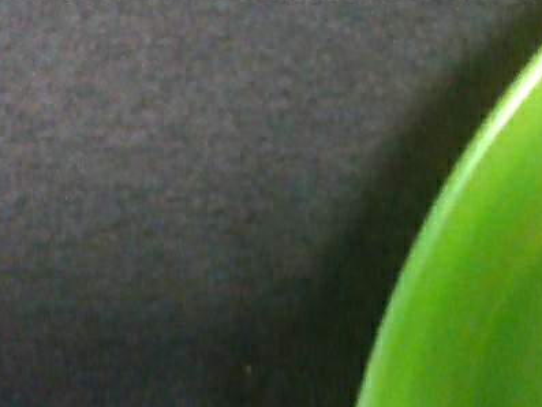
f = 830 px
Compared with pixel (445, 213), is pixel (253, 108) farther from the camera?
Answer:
Yes.
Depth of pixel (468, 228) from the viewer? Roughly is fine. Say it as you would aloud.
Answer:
Nine centimetres.
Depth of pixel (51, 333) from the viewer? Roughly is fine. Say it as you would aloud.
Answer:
Eleven centimetres.
